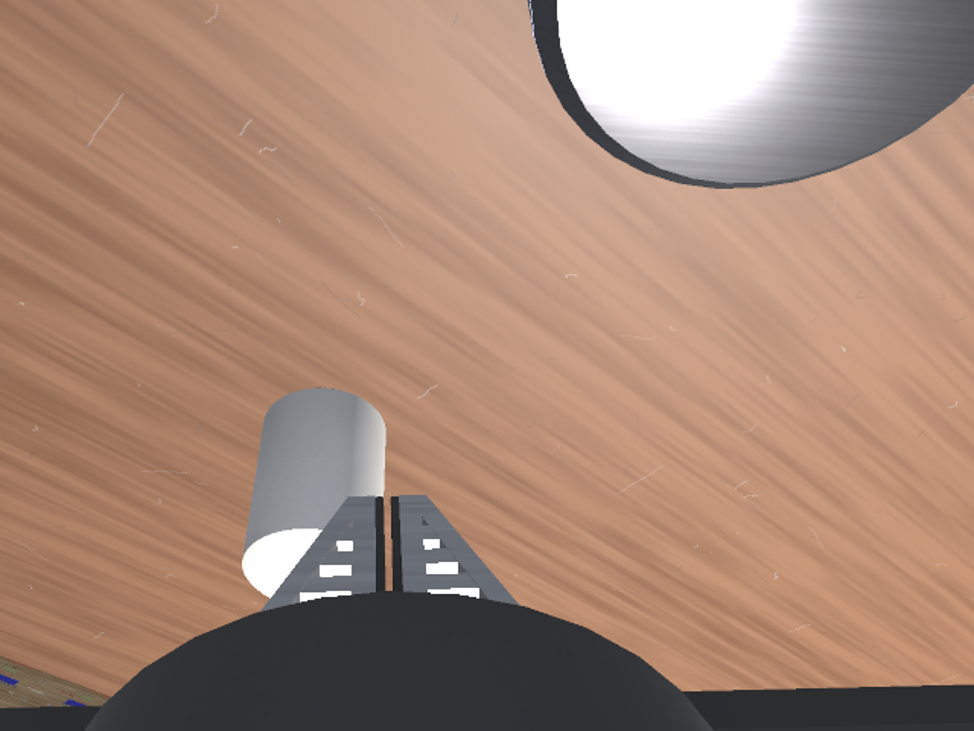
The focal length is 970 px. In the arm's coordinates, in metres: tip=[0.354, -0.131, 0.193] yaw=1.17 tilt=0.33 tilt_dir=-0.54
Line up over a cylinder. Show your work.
Cylinder: at (308, 475)
Going straight down, the gripper lands at: (399, 141)
Gap right in the picture ~ -0.024 m
Gap up in the picture ~ -0.080 m
Picture right, in the arm's axes = (cos(yaw), sin(yaw)) = (cos(1.17), sin(1.17)) = (0.390, 0.921)
Picture up, in the arm's axes = (-sin(yaw), cos(yaw)) = (-0.921, 0.390)
Move = gap right * picture right + gap up * picture up = -0.024 * (0.390, 0.921) + (-0.080) * (-0.921, 0.390) = (0.064, -0.053) m
Target = tip + move = (0.354, -0.131) + (0.064, -0.053) = (0.418, -0.184) m
Length of the move = sqrt(0.064**2 + (-0.053)**2) = 0.083 m
Already lined up (within 0.02 m)? 0.083 >= 0.02, so no
